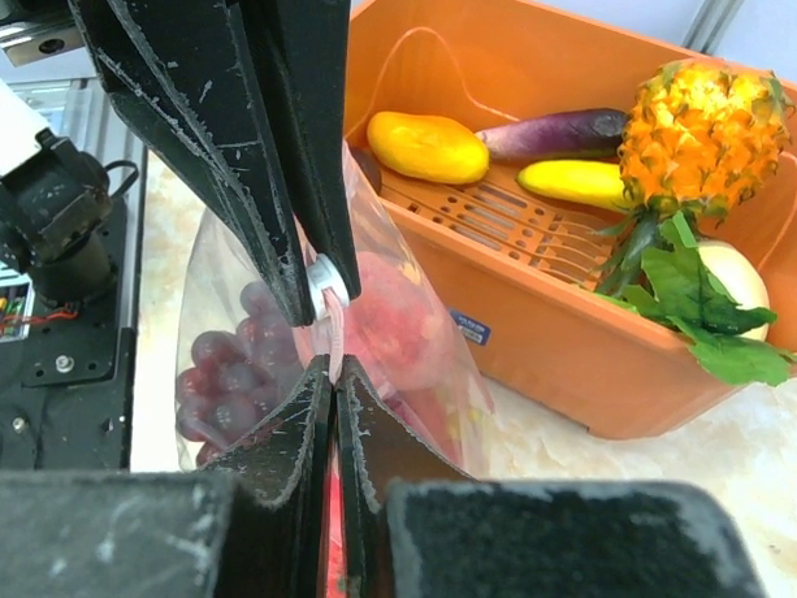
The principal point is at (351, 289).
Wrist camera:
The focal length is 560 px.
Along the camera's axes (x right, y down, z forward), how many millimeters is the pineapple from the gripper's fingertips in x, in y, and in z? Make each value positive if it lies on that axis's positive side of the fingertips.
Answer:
229, -120, 205
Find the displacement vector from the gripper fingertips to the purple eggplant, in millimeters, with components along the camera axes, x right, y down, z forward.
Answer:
200, -155, 332
